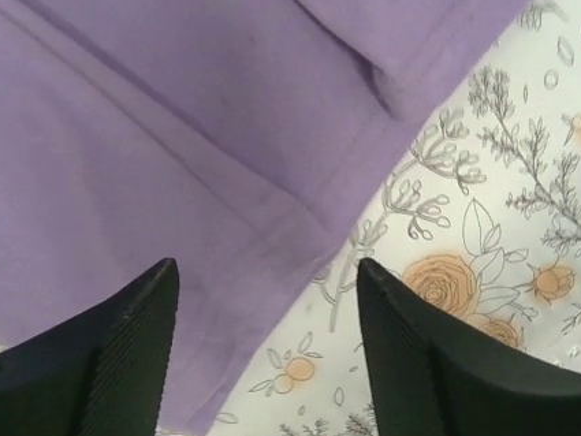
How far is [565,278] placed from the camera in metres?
0.242

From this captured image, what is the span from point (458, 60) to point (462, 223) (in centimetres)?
6.6

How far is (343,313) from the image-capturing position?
227 mm

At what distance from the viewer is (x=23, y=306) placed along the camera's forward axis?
0.200m

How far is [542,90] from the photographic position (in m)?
0.210

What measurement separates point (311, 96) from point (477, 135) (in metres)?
0.069

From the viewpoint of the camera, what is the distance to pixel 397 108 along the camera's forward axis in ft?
0.660

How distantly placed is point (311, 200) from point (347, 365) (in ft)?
0.258

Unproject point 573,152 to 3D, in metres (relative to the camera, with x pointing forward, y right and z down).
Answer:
(0.222, 0.116, -0.027)

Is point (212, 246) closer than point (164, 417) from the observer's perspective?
Yes

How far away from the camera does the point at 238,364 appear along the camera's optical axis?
0.741 feet

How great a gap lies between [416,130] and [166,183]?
3.79 inches

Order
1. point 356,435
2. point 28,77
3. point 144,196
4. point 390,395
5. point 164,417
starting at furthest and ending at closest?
point 356,435
point 164,417
point 144,196
point 28,77
point 390,395

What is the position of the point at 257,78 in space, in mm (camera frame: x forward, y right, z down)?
(188, -12, -49)

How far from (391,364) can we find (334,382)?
136mm

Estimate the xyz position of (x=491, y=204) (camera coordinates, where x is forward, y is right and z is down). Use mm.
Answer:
(223, 82, -6)

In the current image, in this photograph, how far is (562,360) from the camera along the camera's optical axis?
22.9 cm

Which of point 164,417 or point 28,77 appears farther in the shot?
point 164,417

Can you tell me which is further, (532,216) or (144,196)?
(532,216)

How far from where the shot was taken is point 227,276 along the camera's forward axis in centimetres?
21.1

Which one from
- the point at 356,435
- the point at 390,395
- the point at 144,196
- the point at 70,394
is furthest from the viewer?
the point at 356,435

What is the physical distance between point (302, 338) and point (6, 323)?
117mm

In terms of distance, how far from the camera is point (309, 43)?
0.613 feet
